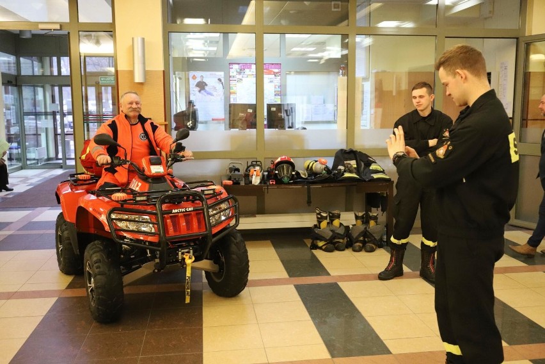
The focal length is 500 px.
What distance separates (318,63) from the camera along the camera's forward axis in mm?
5855

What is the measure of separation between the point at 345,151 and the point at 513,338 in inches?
117

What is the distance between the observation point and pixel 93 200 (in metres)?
3.42

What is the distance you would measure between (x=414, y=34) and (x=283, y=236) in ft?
9.31

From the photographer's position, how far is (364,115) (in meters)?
5.99

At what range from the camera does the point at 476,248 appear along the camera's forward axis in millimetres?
2035

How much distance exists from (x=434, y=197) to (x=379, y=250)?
2985 millimetres

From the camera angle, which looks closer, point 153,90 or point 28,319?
point 28,319

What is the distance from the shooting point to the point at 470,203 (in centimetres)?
202

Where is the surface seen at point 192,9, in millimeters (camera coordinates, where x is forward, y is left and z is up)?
(5574, 884, 1913)

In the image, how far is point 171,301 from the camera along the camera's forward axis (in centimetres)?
376

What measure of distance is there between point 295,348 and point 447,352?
1.02m

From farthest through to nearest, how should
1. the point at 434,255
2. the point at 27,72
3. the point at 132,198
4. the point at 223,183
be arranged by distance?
the point at 27,72, the point at 223,183, the point at 434,255, the point at 132,198

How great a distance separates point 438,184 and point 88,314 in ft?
8.58

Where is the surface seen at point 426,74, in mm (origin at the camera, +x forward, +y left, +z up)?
(6043, -1851, 1297)

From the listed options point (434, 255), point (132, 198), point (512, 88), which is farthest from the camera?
point (512, 88)

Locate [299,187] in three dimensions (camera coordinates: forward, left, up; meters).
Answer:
(5.35, -0.28, -0.06)

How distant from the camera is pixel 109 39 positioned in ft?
18.5

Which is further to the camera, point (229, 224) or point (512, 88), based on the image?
point (512, 88)

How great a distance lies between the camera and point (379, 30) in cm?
587

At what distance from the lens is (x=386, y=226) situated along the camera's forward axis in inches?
216

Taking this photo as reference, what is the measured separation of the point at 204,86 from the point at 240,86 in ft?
1.35

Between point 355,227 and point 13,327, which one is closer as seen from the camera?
point 13,327
